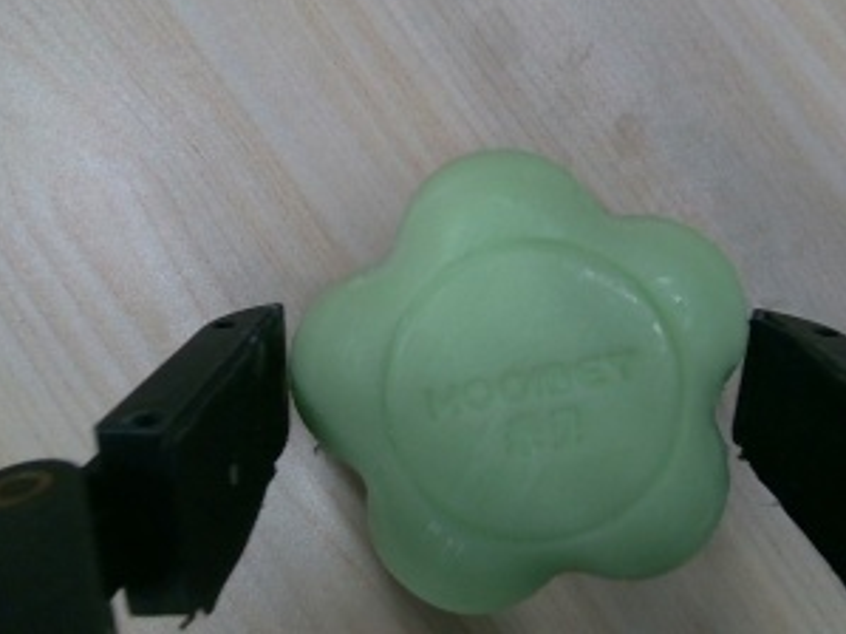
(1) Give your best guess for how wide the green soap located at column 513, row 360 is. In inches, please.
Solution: 2.2 in
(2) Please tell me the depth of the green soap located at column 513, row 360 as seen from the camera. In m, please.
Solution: 0.079 m
